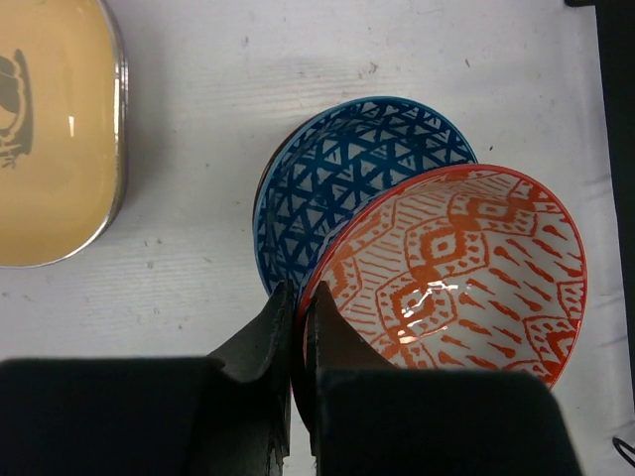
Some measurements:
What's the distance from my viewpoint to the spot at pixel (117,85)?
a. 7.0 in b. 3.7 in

a

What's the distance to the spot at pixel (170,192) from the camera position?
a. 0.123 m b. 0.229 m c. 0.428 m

b

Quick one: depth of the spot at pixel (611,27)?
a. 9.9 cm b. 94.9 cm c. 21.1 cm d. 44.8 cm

c

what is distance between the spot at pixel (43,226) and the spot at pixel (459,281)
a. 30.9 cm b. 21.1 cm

b

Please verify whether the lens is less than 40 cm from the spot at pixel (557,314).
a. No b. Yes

b

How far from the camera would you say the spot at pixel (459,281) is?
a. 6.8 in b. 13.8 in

a

